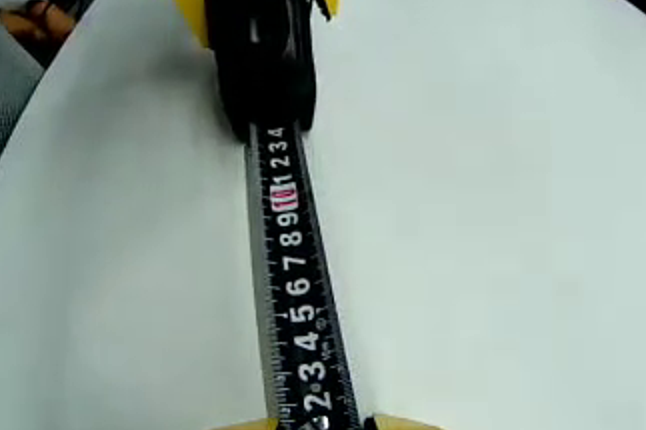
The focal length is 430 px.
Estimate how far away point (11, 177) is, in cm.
20.3
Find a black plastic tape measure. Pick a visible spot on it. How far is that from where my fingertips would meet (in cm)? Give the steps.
Where the fingertips would meet: pixel (326, 415), depth: about 12.5 cm
Black plastic tape measure: pixel (311, 381), depth: about 12.7 cm
Ahead = object depth - fingertip depth = 12.7 - 12.5 = 0.2 cm
Right of the fingertips: about -0.5 cm
Down from the fingertips: about -1.2 cm
Distance = sqrt(ahead^2 + right^2 + down^2) = sqrt(0.2^2 + (-0.5)^2 + (-1.2)^2) = 1.3 cm
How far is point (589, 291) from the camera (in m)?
0.145
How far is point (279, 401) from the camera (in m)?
0.123
